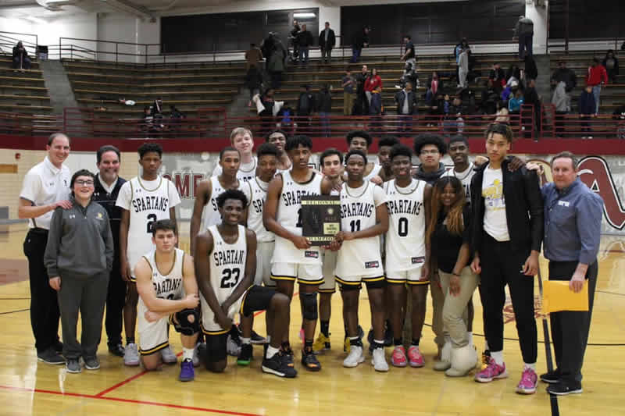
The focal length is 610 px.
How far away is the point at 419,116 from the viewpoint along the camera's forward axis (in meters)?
16.8

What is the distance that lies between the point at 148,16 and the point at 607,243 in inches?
823

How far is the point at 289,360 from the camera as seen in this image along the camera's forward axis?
5.14m

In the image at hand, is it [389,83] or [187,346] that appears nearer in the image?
[187,346]

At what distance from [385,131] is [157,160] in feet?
41.5

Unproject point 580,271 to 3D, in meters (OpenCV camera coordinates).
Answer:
(1.96, 0.46, 4.43)

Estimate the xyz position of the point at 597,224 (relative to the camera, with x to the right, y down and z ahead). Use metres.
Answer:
(2.10, 0.12, 4.46)

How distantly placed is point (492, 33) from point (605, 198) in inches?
382

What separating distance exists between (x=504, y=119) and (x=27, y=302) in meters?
12.5

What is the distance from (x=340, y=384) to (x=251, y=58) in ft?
58.8

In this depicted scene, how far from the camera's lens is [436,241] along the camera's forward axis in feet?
17.0

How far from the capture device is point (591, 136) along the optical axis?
1722cm

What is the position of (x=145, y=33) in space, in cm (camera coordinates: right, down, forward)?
(-734, -766, 2662)

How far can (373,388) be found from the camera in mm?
4777

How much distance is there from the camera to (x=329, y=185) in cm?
538

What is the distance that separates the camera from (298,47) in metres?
22.6

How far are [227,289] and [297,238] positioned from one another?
29.1 inches

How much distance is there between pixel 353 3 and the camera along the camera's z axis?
24453mm

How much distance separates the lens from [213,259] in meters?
5.10

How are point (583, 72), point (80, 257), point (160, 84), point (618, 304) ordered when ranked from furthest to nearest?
point (160, 84)
point (583, 72)
point (618, 304)
point (80, 257)

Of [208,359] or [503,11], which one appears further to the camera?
[503,11]

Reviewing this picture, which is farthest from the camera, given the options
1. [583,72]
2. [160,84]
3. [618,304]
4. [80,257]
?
[160,84]
